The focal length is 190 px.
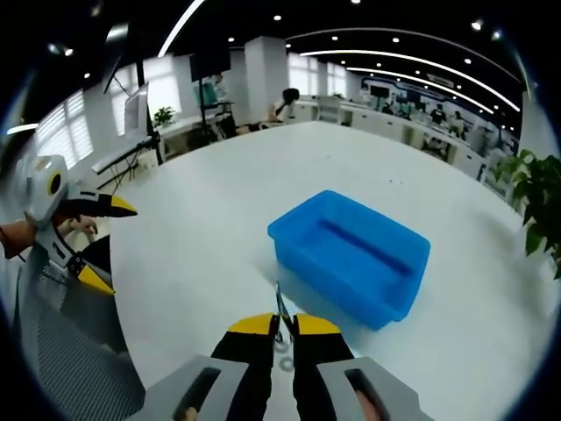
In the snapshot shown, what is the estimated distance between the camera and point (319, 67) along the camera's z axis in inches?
166.91

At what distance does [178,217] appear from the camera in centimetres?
31.1

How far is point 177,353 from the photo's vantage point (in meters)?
0.14

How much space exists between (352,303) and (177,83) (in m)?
4.83

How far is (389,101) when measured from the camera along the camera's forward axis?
3894mm

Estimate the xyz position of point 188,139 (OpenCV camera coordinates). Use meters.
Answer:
(-1.406, -1.254, 2.288)

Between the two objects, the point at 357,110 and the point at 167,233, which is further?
the point at 357,110

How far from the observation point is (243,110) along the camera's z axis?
4.09m

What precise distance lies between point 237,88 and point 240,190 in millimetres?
4823

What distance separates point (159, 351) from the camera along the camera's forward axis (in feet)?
0.43

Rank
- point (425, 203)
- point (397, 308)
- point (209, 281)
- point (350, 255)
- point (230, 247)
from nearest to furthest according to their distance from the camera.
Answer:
point (397, 308) < point (209, 281) < point (350, 255) < point (230, 247) < point (425, 203)

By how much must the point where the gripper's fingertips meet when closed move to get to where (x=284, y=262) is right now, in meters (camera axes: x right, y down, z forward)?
(-0.002, -0.015, 0.095)

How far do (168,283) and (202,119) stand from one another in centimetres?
182.9

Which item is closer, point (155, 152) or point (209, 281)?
point (209, 281)

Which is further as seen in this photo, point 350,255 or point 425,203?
point 425,203

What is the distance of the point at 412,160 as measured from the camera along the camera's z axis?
1.809 ft

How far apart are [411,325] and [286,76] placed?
4963 mm

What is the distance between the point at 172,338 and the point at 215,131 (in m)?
2.32

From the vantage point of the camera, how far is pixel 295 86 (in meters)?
4.38

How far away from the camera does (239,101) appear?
3.91 m

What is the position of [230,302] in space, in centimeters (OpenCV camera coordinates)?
(-5.9, 8.8, 18.9)

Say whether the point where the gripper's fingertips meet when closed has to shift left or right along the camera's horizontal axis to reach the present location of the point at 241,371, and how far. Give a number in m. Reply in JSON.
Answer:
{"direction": "left", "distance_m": 0.018}

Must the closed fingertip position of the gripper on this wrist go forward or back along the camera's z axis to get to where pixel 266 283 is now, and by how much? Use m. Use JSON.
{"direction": "forward", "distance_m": 0.083}

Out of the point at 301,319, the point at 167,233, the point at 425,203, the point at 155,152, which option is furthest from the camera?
the point at 155,152

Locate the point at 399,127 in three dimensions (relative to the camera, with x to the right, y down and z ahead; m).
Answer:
(1.522, -1.255, 1.836)

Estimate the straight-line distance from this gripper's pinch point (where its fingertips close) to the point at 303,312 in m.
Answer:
0.07

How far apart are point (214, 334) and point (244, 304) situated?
49mm
